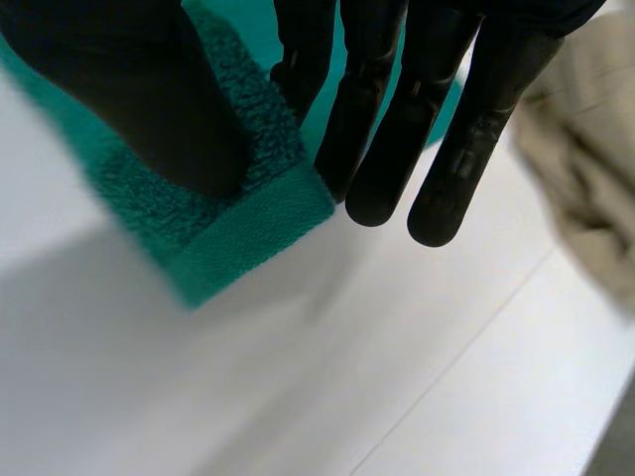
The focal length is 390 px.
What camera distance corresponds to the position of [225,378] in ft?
0.602

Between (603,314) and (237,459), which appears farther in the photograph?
(603,314)

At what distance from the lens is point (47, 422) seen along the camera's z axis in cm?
15.6

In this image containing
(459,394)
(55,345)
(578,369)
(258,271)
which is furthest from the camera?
(578,369)

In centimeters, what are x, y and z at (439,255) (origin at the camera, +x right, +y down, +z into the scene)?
(8.3, 1.4, 26.0)

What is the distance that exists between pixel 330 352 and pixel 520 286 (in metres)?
0.169

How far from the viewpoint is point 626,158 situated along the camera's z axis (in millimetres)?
268

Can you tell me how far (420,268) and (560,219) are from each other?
0.152m

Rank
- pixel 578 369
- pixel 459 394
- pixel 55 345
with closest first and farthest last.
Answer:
pixel 55 345 → pixel 459 394 → pixel 578 369

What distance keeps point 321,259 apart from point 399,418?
0.330 ft

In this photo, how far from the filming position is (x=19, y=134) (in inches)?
6.57

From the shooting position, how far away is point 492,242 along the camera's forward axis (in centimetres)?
28.8

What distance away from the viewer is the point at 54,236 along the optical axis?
16.3 centimetres

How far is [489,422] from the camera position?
0.247 meters

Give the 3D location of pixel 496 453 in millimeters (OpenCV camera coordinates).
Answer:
(116, 139, 246)

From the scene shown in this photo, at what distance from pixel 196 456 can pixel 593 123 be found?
321 mm

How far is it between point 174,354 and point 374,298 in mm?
113

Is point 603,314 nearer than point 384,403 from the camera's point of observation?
No

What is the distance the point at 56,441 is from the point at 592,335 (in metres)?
0.367

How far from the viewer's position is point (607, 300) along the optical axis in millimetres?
324

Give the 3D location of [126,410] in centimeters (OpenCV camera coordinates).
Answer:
(-8.0, 7.5, 16.6)

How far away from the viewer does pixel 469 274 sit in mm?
269

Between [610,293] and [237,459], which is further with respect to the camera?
[610,293]
